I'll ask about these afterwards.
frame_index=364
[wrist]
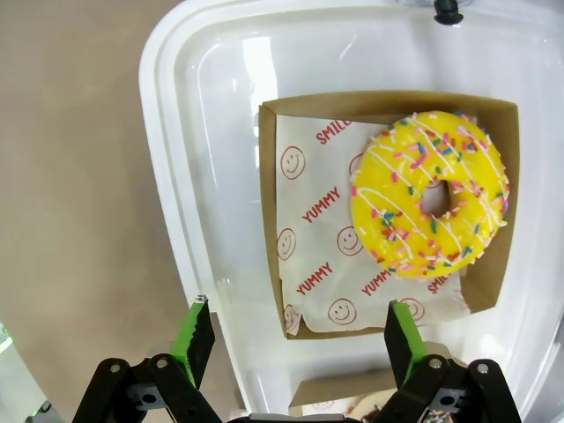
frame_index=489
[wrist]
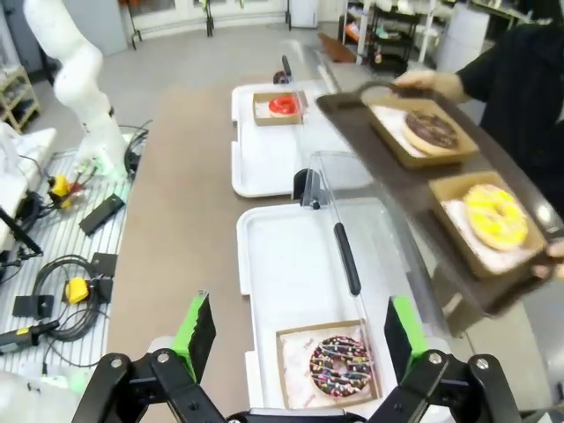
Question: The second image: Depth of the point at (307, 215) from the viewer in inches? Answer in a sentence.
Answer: Its depth is about 24.6 inches.

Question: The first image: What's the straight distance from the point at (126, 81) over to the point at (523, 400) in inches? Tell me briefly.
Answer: ~18.8 inches

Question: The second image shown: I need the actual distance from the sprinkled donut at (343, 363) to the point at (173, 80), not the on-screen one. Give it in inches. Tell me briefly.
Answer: approx 117.8 inches

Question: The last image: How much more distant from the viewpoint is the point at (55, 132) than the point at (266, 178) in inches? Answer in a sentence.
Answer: Depth difference is 13.4 inches.

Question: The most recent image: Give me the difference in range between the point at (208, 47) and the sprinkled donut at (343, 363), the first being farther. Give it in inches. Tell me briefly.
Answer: 109.6 inches.

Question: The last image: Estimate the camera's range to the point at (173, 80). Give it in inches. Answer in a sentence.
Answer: I'd estimate 107.7 inches.

